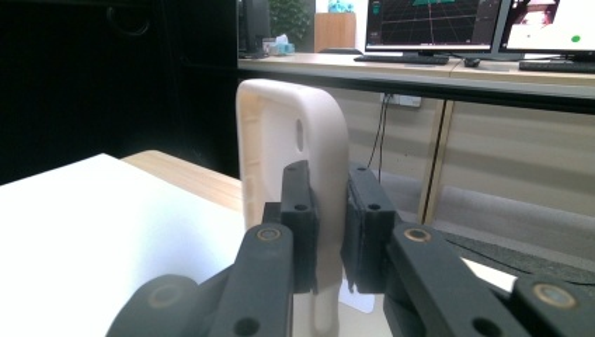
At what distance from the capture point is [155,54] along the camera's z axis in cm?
150.9

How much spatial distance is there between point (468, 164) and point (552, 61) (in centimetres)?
52.2

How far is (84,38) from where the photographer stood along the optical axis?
1.268 m

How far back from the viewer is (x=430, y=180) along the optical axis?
1.374m

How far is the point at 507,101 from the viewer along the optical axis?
31.95 inches

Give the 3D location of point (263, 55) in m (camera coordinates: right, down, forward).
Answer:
(-0.202, -0.666, 1.807)

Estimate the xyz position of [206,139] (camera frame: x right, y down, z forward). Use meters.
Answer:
(-0.473, -0.148, 1.603)

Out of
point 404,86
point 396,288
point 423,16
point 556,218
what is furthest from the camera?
point 423,16

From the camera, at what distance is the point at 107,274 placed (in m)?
0.320

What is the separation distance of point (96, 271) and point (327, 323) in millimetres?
326

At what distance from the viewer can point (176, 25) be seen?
1405mm

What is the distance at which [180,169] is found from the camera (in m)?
0.597

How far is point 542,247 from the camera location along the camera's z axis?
1258 mm

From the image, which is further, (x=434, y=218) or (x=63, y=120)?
(x=434, y=218)

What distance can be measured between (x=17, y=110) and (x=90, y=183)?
0.979 meters

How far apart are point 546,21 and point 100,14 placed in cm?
182.6

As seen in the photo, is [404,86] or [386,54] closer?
[404,86]
